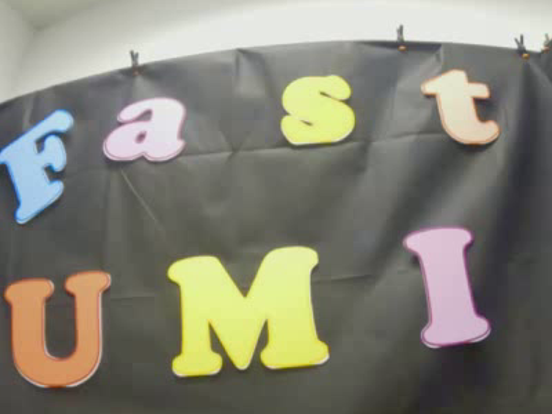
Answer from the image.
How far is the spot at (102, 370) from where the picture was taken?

93.4 cm

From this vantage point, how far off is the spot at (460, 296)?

91.2 cm

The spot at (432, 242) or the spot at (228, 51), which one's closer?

The spot at (432, 242)

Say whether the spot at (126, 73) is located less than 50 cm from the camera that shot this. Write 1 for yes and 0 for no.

0

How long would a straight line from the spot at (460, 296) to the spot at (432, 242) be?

15.7 cm

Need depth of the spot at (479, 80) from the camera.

115.7 cm

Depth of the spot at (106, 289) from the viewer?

101.5 cm

